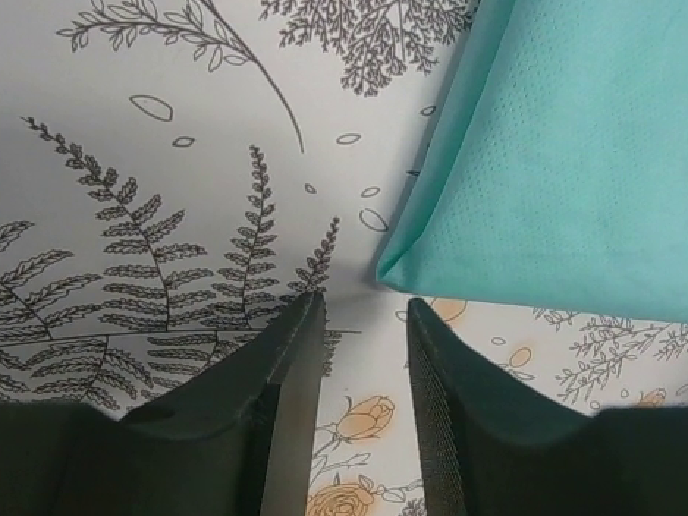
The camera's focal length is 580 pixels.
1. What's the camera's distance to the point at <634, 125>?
Close to 13.7cm.
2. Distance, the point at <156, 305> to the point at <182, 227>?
Somewhere around 2.0cm.
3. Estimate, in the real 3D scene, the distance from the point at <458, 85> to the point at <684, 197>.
I get 7.4cm.
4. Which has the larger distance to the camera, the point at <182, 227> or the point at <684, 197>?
I'd go with the point at <684, 197>.
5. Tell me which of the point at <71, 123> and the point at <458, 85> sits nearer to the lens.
the point at <71, 123>
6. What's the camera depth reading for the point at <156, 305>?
It's 13.5cm away.
